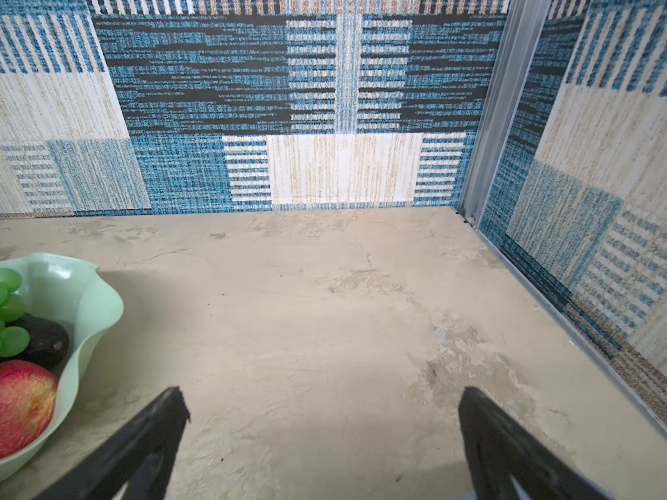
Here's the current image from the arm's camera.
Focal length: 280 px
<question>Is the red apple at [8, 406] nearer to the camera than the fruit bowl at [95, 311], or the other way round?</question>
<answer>the red apple</answer>
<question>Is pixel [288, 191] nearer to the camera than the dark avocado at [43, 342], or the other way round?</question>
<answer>the dark avocado at [43, 342]</answer>
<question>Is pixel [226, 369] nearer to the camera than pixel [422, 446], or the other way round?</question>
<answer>pixel [422, 446]</answer>
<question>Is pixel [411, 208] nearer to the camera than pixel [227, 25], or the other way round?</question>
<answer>pixel [227, 25]</answer>
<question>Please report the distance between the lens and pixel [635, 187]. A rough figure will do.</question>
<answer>278 millimeters</answer>
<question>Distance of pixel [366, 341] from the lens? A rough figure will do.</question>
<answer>262 millimeters</answer>
